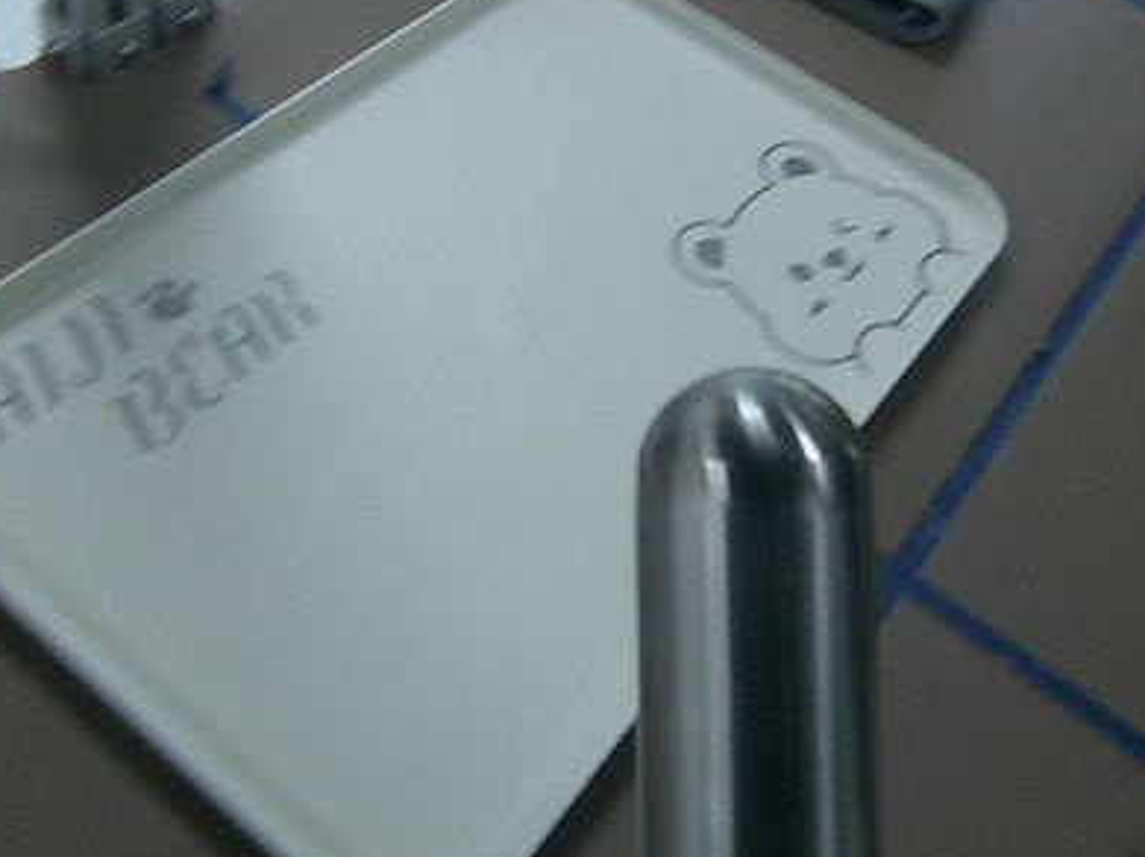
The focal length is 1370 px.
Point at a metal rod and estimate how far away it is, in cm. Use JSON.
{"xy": [758, 779], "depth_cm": 10.9}
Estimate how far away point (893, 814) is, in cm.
40.1
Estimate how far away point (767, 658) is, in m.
0.111
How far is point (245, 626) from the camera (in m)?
0.405
